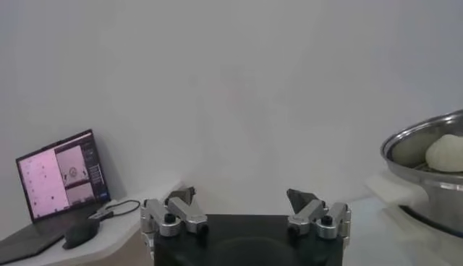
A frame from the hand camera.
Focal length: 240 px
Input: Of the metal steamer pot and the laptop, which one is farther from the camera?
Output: The laptop.
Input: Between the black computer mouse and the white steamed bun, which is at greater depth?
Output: The black computer mouse.
